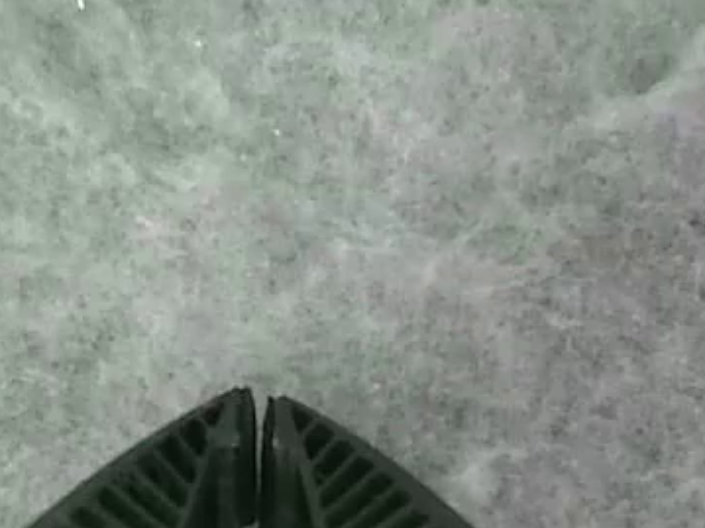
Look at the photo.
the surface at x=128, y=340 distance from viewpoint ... 13.2 cm
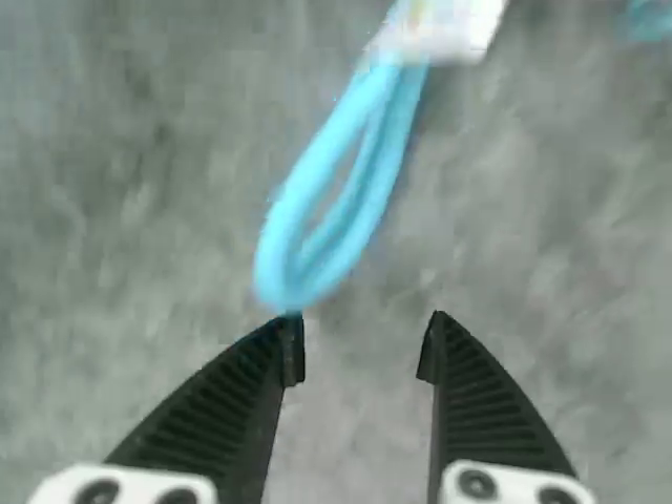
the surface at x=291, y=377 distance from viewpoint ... 11.7 cm
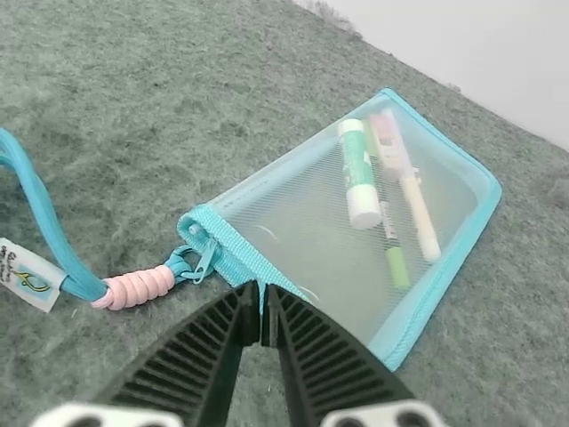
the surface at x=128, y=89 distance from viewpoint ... 26.8 cm
